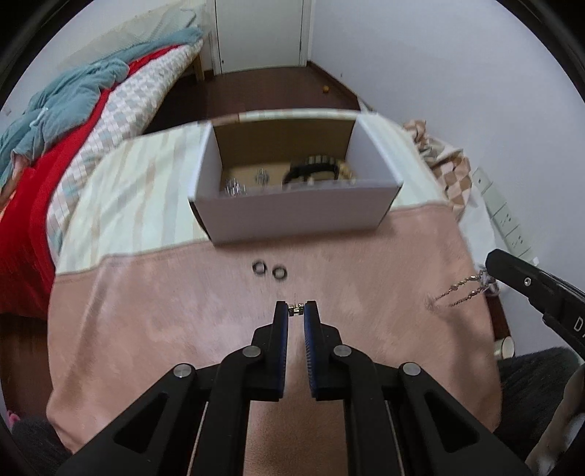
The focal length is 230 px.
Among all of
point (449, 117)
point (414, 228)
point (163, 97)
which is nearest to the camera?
point (414, 228)

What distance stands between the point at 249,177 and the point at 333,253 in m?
0.139

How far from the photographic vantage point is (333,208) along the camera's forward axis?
7.70 inches

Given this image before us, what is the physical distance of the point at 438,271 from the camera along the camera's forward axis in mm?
215

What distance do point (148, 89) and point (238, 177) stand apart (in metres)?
0.622

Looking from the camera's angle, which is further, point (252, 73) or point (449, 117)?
point (252, 73)

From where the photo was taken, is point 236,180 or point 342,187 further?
point 236,180

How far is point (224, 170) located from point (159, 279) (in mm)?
157

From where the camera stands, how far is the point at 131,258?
20.2 cm

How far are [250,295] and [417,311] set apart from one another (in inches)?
6.42

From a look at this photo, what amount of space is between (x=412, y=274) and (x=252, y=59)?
7.781 feet

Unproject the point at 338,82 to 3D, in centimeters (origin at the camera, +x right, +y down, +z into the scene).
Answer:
(34.2, -128.9, 136.8)

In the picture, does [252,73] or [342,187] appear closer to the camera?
[342,187]

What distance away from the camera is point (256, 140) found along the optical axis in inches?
9.60

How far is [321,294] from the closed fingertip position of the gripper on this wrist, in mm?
73

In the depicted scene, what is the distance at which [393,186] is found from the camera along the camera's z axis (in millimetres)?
177

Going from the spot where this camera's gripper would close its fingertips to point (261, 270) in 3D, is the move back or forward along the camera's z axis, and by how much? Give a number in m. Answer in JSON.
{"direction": "forward", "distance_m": 0.078}

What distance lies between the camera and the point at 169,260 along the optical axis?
0.206 metres

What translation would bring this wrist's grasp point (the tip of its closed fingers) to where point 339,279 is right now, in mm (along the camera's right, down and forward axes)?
(42, -5, 76)

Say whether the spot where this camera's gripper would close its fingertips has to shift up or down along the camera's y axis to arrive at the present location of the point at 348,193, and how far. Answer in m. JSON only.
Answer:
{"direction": "up", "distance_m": 0.081}

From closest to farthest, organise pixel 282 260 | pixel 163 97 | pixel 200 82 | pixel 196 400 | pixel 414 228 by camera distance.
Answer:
pixel 196 400 → pixel 282 260 → pixel 414 228 → pixel 163 97 → pixel 200 82

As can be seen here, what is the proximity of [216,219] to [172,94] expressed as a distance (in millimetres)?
2053

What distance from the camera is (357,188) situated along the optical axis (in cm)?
17.4

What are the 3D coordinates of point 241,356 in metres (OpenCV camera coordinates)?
(-0.020, 0.041, 0.077)

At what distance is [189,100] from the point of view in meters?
1.292

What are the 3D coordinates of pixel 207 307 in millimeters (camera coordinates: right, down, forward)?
(-78, 53, 187)

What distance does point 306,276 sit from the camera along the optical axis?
0.679 ft
